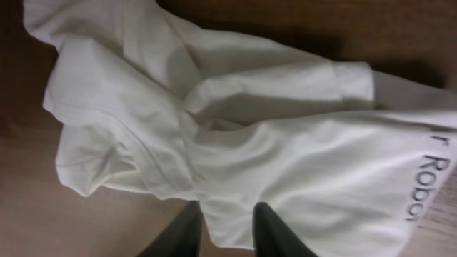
Query: Say the depth of the white cloth located at <216, 118>. A rough figure will do.
Result: 181 mm
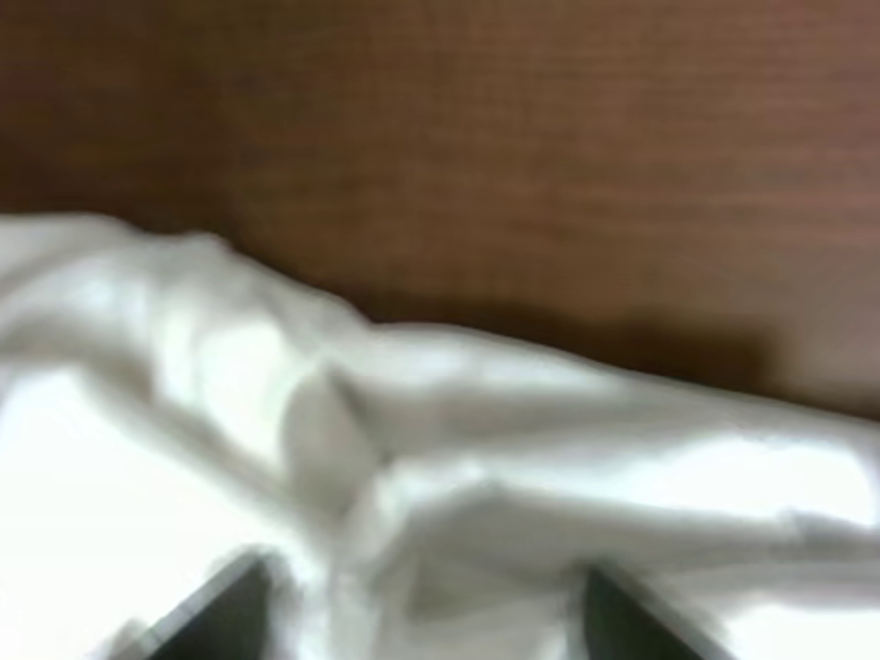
Query: Say the depth of the white cloth located at <222, 422>. A rough figure will do.
Result: 171 mm
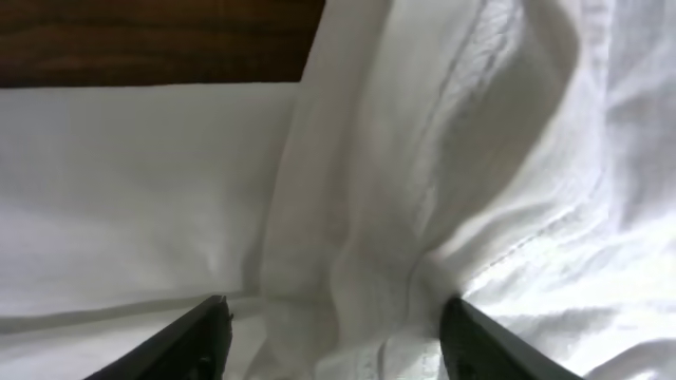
Query: Say the depth of the white cloth located at <475, 181>. A rough figure will do.
Result: 86 mm
